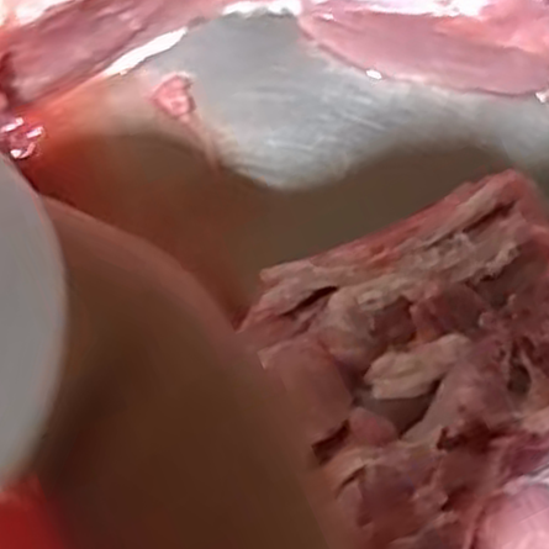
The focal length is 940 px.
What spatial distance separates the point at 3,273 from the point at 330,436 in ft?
0.863

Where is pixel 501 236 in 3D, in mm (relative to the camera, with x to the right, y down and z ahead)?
(119, -20, 484)

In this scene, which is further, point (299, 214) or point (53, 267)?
point (299, 214)

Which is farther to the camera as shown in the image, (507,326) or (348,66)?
(348,66)

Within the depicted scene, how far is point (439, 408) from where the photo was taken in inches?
18.44

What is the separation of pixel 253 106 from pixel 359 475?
0.788 feet

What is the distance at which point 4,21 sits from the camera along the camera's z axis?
19.81 inches

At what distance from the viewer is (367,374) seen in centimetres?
48.5

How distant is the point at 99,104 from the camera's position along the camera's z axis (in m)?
0.573

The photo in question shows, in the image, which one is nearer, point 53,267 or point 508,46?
point 53,267

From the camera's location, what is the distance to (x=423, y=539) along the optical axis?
0.436 meters

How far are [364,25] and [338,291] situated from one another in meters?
0.155

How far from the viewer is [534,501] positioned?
440 mm

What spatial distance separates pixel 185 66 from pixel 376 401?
0.240 meters

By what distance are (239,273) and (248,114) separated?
0.098 m

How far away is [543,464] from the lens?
0.448 m

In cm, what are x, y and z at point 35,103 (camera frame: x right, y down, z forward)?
(-14.1, -10.1, 55.9)

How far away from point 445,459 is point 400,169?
7.14 inches

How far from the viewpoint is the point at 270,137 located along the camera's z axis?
565mm

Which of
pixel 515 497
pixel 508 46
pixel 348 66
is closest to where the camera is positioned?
pixel 515 497

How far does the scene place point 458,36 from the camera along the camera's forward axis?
51.5cm

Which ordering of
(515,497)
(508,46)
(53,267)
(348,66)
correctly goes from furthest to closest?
1. (348,66)
2. (508,46)
3. (515,497)
4. (53,267)

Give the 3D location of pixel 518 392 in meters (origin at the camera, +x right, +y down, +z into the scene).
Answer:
(0.118, 0.057, 0.450)
